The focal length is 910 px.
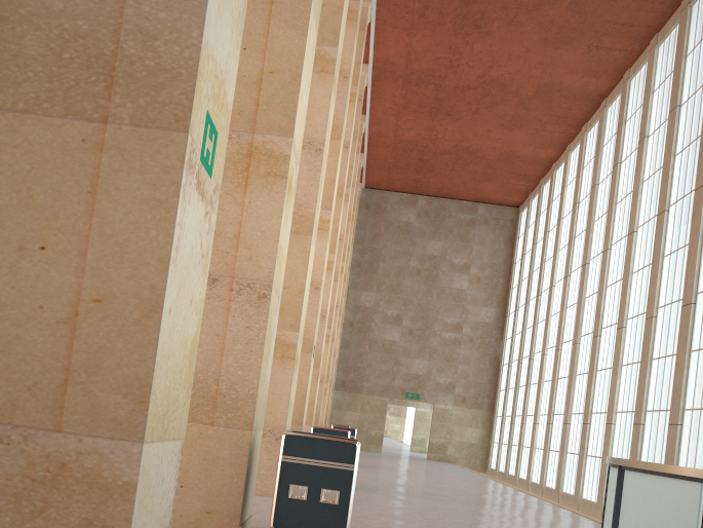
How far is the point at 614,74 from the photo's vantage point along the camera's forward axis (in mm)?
38665

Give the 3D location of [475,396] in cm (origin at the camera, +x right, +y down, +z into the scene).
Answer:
(817, 865, 5926)

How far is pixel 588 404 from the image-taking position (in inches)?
1407

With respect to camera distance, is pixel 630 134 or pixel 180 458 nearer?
pixel 180 458

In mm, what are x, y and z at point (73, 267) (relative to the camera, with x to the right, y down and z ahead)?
(-1837, 25, 5998)

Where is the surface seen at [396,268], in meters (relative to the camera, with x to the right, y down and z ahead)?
(2.99, 0.34, 60.71)

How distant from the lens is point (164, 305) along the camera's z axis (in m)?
5.95

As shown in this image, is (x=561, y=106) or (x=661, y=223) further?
(x=561, y=106)

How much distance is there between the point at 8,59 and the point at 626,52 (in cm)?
3362

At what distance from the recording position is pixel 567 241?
45.3 m

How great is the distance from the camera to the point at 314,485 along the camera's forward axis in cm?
1171

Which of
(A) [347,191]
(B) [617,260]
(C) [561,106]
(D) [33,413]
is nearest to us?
(D) [33,413]

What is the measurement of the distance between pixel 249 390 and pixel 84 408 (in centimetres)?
661

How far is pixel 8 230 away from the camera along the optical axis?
19.8 ft

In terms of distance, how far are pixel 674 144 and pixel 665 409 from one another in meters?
8.90

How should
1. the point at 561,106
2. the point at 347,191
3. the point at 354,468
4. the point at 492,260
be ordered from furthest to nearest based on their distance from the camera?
the point at 492,260 → the point at 561,106 → the point at 347,191 → the point at 354,468

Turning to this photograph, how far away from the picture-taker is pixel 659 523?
28.6ft

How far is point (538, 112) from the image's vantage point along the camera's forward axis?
44.0m

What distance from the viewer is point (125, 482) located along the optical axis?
18.8 ft

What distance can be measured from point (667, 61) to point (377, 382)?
31.6m

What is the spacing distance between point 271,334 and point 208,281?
1.27m

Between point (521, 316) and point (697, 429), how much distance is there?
30147 millimetres

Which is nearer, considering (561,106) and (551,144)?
(561,106)
